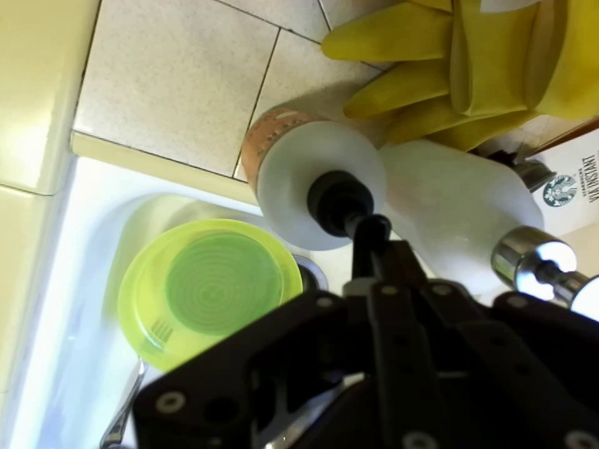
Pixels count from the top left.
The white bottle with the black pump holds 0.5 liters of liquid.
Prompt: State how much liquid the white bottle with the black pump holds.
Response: The white bottle with the black pump holds 0.5 liters of liquid.

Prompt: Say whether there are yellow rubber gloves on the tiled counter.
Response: Yes, yellow rubber gloves are lying on the counter.

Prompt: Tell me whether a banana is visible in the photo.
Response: No, none visible

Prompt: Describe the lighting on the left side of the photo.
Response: Bright, with some glare

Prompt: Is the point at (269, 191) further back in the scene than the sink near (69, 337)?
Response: Nope

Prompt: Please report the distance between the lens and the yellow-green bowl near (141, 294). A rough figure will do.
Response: 18 inches

